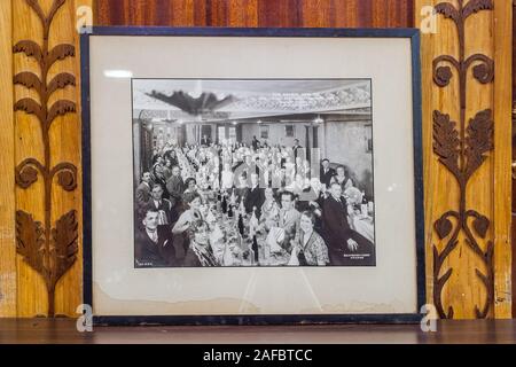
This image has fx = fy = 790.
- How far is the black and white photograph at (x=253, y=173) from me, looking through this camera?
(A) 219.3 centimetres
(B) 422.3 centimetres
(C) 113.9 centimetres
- C
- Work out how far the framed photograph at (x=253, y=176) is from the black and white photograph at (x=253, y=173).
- 0.3 centimetres
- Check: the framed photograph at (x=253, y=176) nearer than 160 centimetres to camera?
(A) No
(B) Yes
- B
